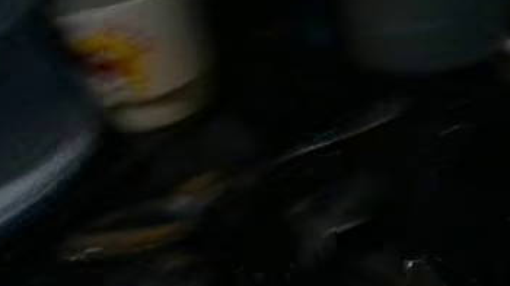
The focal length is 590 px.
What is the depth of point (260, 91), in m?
0.378
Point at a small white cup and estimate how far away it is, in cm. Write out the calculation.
Location: (130, 21)
Endpoints: (82, 60), (206, 32)
Apparent size = √((206 - 82)² + (60 - 32)²) = 127 px
Actual size ≈ 7.2 cm
Distance from the camera = focal length × actual size / apparent size = 590 × 7.2 / 127 = 33.4 cm
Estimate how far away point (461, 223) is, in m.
0.245
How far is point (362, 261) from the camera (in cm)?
23.5
